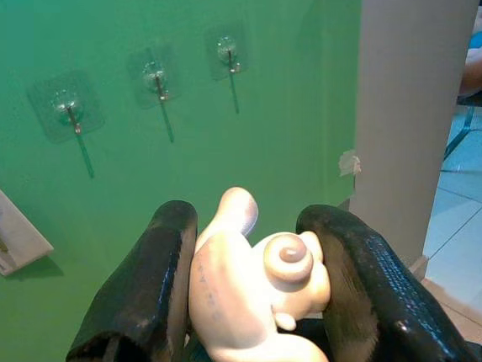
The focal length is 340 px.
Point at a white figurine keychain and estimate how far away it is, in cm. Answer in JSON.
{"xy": [247, 290], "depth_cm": 7.3}
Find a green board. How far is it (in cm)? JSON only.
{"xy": [21, 36], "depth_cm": 26.3}
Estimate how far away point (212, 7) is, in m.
0.348
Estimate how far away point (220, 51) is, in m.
0.370
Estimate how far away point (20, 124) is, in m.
0.281
